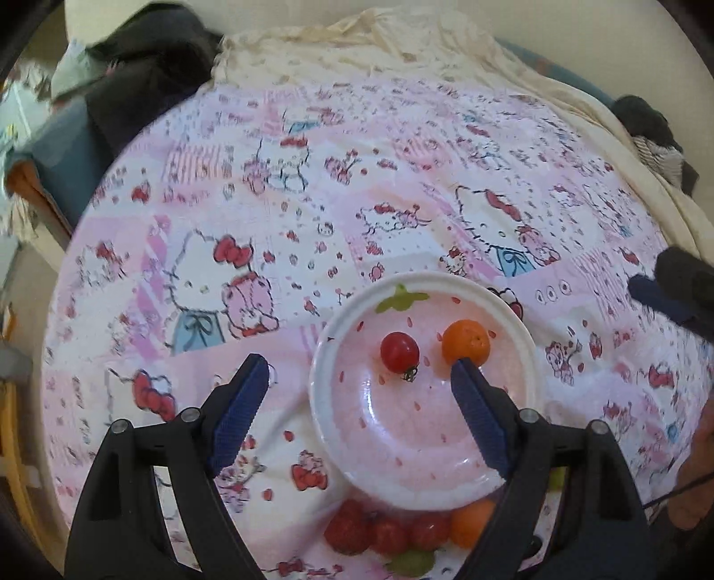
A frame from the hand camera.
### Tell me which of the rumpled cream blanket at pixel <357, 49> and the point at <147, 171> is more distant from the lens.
The rumpled cream blanket at pixel <357, 49>

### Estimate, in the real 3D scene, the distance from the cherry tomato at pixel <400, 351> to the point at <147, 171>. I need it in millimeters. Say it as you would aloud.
Three hundred sixty millimetres

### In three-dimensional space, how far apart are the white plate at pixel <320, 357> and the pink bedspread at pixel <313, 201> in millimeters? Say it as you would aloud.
One hundred seventy-nine millimetres

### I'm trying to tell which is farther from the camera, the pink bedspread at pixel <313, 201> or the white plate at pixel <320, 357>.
The pink bedspread

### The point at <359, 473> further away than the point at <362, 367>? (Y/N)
N

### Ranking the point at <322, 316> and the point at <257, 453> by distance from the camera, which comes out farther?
The point at <322, 316>

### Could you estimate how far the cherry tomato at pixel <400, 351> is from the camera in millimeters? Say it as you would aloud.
Two hundred three millimetres

